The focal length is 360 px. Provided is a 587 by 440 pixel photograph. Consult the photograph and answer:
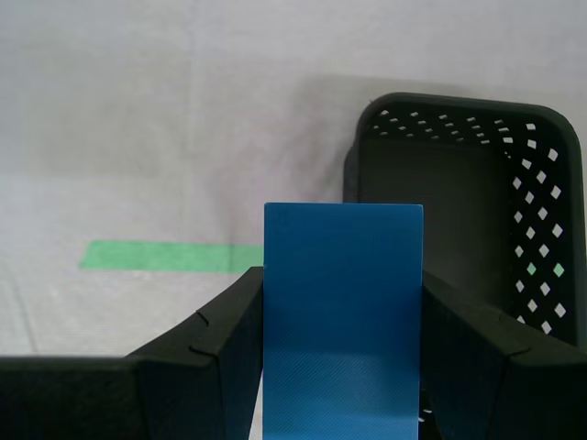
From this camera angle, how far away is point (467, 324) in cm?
6.8

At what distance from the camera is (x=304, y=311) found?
90 mm

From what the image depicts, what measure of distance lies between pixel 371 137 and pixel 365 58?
0.06m

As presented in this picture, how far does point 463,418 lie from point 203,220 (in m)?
0.20

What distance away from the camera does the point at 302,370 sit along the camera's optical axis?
0.09 m

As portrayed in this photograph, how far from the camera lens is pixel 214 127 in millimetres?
247

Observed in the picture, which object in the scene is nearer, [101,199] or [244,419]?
[244,419]

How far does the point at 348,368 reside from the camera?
90 mm

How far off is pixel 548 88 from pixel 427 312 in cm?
28.1

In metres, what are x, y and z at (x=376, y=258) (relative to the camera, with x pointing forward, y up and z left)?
(0.089, -0.009, -0.019)

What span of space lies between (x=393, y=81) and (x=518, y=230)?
0.457ft

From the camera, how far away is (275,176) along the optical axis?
0.813 ft

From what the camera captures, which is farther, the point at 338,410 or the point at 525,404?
the point at 338,410

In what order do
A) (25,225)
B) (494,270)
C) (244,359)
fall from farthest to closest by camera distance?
(494,270), (25,225), (244,359)

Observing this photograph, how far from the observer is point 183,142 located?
0.24 meters

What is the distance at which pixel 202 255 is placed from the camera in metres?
0.24

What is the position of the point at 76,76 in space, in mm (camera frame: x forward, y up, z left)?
(241, 100, 152)

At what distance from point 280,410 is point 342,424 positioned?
1.6 cm

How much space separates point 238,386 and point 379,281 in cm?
4.1

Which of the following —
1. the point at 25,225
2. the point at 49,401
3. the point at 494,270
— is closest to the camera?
the point at 49,401

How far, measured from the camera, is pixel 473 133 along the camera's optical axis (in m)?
0.24

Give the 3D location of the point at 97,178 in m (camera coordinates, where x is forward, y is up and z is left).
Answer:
(0.236, 0.030, 0.134)
